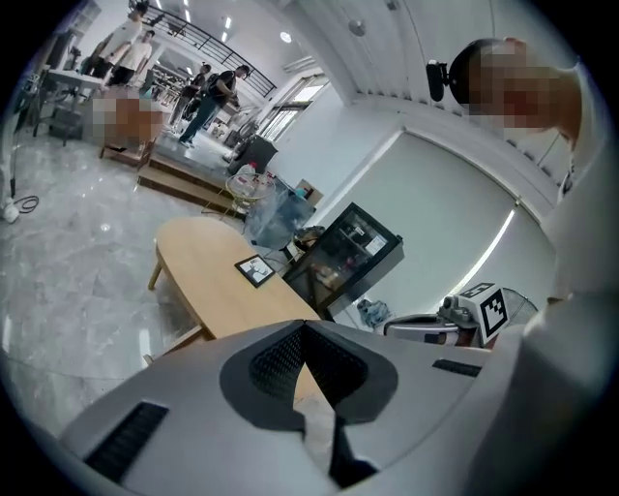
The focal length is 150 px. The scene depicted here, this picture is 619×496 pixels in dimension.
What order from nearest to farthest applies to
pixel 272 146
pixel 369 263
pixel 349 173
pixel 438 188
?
pixel 369 263 < pixel 438 188 < pixel 349 173 < pixel 272 146

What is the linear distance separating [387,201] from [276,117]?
512.2 cm

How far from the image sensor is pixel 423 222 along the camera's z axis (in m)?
1.318

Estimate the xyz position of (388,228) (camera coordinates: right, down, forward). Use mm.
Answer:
(919, -211, 1536)

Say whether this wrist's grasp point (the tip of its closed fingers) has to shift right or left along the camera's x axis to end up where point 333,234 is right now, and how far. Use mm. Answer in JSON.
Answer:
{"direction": "right", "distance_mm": 148}

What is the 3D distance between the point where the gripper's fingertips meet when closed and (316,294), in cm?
83.5

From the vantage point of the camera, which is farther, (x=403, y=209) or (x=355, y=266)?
(x=403, y=209)

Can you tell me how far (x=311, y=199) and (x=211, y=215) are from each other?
4.362 ft

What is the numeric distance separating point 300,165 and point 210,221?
2.082m

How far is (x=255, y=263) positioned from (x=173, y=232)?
0.429 m

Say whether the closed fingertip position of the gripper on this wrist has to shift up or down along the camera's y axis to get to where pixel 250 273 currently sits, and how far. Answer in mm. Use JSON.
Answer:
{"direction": "down", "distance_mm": 78}

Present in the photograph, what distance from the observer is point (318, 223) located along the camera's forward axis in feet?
6.742

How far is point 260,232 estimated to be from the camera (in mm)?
1696

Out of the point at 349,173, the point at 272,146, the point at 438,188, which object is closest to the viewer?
the point at 438,188

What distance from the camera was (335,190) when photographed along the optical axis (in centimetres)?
183.1

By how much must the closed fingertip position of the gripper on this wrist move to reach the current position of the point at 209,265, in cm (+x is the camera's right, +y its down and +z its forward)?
(-42.3, 2.8, 43.2)

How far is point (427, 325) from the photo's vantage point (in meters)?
0.156

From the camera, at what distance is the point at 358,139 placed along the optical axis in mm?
1749

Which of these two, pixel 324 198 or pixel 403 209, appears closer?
pixel 403 209

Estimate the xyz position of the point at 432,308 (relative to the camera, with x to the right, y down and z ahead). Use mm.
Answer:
(1244, 619, 1123)

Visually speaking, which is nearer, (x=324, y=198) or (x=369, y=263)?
(x=369, y=263)

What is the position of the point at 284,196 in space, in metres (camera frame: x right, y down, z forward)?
(-0.256, -0.558, 1.550)

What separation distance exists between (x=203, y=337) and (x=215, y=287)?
19.2 centimetres

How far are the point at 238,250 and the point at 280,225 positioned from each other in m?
1.046

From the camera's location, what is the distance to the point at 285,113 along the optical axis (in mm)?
3762

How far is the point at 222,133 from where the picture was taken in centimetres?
469.3

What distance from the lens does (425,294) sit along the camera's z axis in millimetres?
1201
